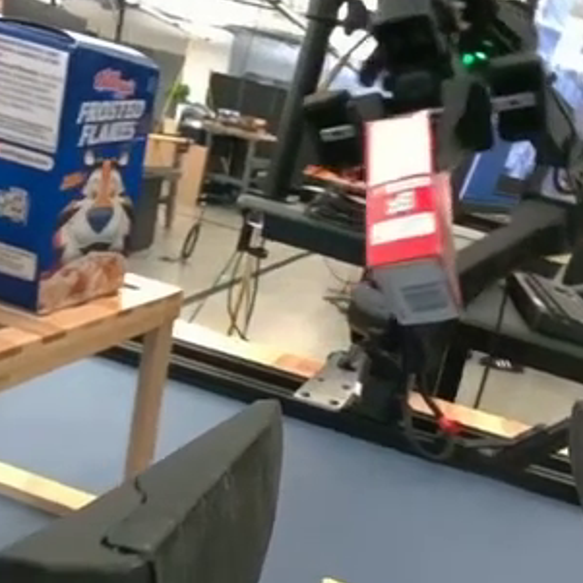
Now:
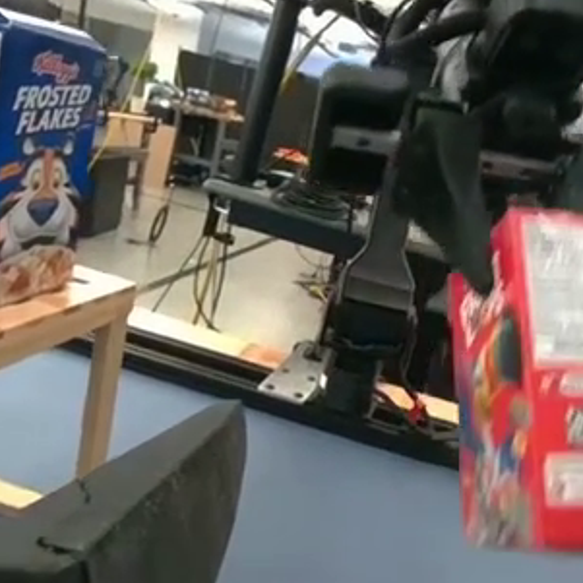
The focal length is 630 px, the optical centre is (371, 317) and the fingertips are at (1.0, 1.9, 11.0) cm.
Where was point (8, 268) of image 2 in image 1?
[69, 272]
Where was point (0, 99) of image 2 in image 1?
[66, 113]
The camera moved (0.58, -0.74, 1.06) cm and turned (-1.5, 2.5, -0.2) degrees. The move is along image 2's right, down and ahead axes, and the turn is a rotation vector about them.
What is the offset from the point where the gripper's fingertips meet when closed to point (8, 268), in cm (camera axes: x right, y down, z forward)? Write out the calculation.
In image 1: (69, 272)
Lens distortion: small
With the camera's turn undone = (69, 272) rotated by (1.5, -2.5, 0.2) degrees = (34, 253)
Parallax in x = 34 − 8 = 26 px
Pixels from centre = 34 − 371 = -337 px
Depth = (focal length × move right − pixels from centre × move ahead) / parallax = (630 × 0.58 − (-337) × 1.06) / 26 = (365.4 − (-357.22)) / 26 = 722.62 / 26 = 27.8 cm
Right of the camera ≈ -16.2 cm
Down from the camera ≈ -2.2 cm
From the fingertips = (right, down, depth) − fingertips = (-16.2, -2.2, 27.8) − (1.0, 1.9, 11.0) = (-17.2, -4.1, 16.8) cm
Between the fingers? no
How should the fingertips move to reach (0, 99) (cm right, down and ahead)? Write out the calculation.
In image 1: (66, 113)
Lens distortion: small
With the camera's turn undone = (66, 113) rotated by (1.5, -2.5, 0.2) degrees = (29, 89)
Parallax in x = 29 − 0 = 29 px
Pixels from centre = 29 − 371 = -342 px
Depth = (focal length × move right − pixels from centre × move ahead) / parallax = (630 × 0.58 − (-342) × 1.06) / 29 = (365.4 − (-362.52)) / 29 = 727.92 / 29 = 25.1 cm
Right of the camera ≈ -15.0 cm
Down from the camera ≈ -8.8 cm
From the fingertips = (right, down, depth) − fingertips = (-15.0, -8.8, 25.1) − (1.0, 1.9, 11.0) = (-16.0, -10.7, 14.1) cm
Between the fingers? no
